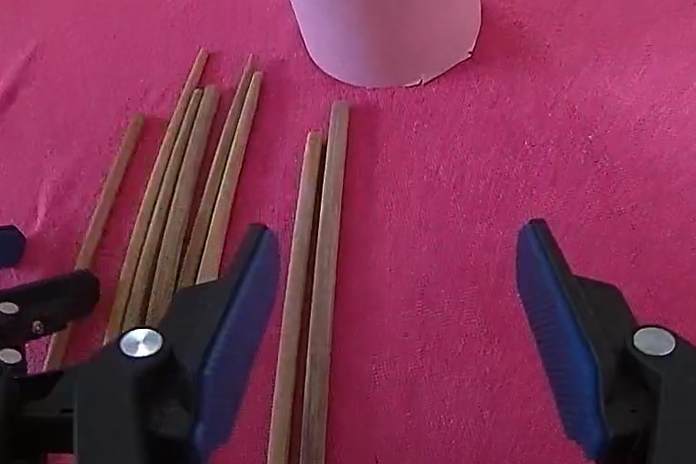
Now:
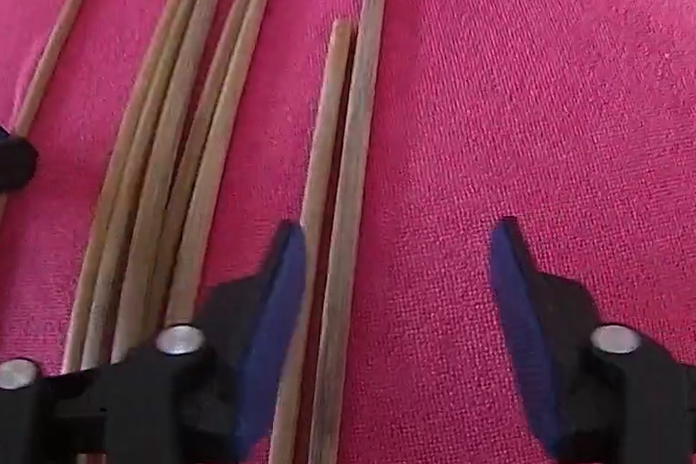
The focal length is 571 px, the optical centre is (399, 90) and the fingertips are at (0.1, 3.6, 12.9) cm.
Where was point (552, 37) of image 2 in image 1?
[489, 133]
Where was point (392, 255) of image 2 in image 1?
[362, 327]
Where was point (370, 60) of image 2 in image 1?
[337, 165]
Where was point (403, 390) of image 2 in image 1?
[377, 430]
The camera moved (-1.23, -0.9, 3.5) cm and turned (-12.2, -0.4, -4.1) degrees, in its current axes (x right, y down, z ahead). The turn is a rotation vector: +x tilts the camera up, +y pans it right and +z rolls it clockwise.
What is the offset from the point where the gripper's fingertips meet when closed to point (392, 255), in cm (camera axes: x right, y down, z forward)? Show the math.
Same point in image 1: (362, 327)
Lens distortion: too large to triangulate
Depth by eye ≈ 14.4 cm
Right of the camera = (x - centre x) · depth / focal length = (392 - 399) · 14.4 / 571 = -0.2 cm
Down from the camera = (y - centre y) · depth / focal length = (255 - 90) · 14.4 / 571 = 4.2 cm
From the fingertips = (right, down, depth) - fingertips = (-0.2, 4.2, 14.4) - (0.1, 3.6, 12.9) = (-0.3, 0.6, 1.5) cm
Between the fingers? maybe
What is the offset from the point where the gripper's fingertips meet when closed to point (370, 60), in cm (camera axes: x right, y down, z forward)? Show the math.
Same point in image 1: (337, 165)
Lens distortion: small
Corrected for the turn = (337, 165) rotated by (12.2, 0.4, 4.1) degrees = (340, 39)
Disparity in x = 340 - 370 = -30 px
Pixels from centre = 340 - 399 = -59 px
Depth = (focal length · move right - pixels from centre · move ahead) / disparity = (571 · (-1.23) - (-59) · 3.5) / (-30) = (-702.33 - (-206.5)) / (-30) = -495.83 / (-30) = 16.5 cm
Right of the camera = (x - centre x) · depth / focal length = (370 - 399) · 16.5 / 571 = -0.8 cm
Down from the camera = (y - centre y) · depth / focal length = (60 - 90) · 16.5 / 571 = -0.9 cm
From the fingertips = (right, down, depth) - fingertips = (-0.8, -0.9, 16.5) - (0.1, 3.6, 12.9) = (-0.9, -4.5, 3.6) cm
Between the fingers? no
